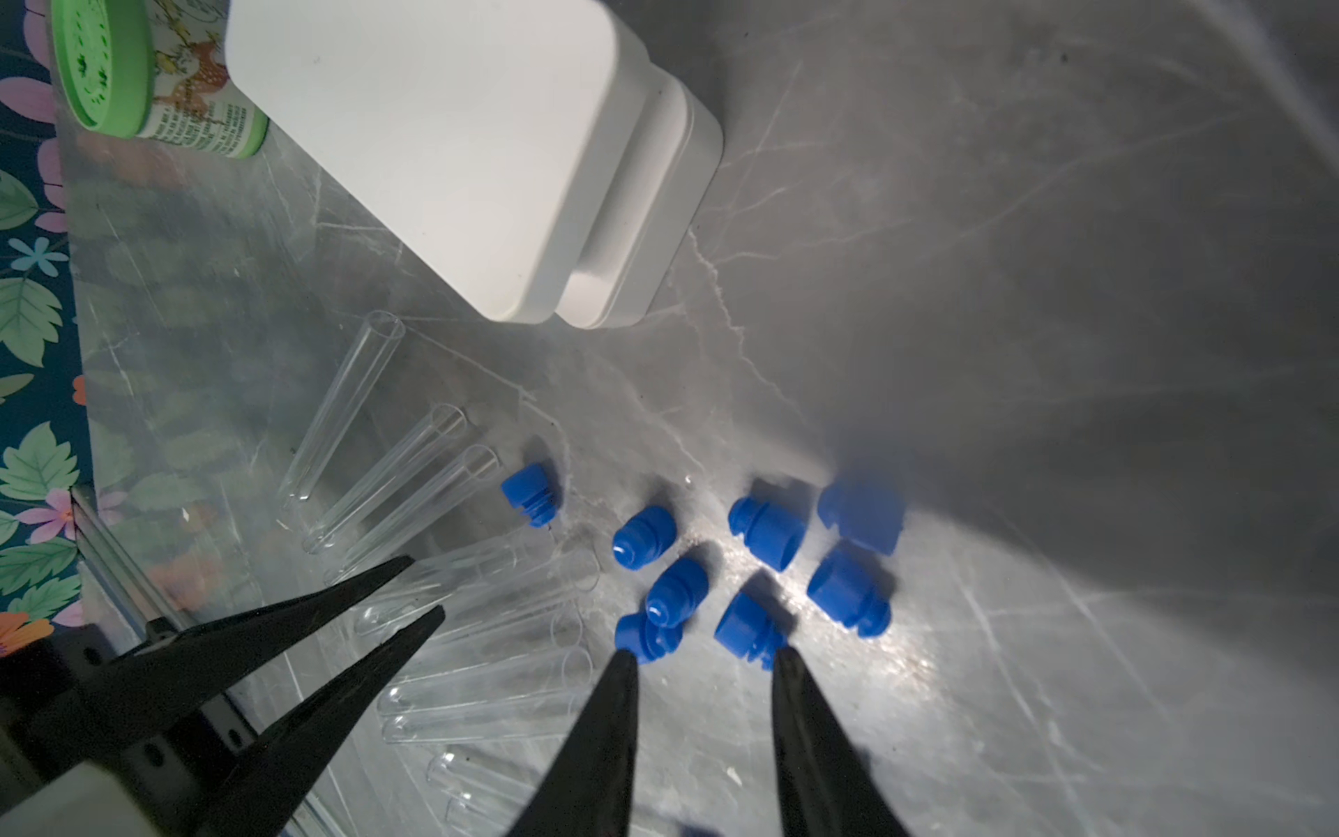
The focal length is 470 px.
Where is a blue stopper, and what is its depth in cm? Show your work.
Position in the image: (676, 594)
Opposite edges: (653, 623), (700, 565)
Size in pixels = sqrt((700 - 653)^2 + (623 - 565)^2) = 75 px
Physical size: about 2.2 cm
Distance from the camera = focal length * physical size / size in pixels = 470 * 2.2 / 75 = 13.8 cm
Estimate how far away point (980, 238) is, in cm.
11.1
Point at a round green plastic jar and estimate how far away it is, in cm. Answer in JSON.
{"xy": [141, 68], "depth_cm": 19.7}
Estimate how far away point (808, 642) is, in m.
0.14
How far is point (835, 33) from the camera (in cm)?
11.9
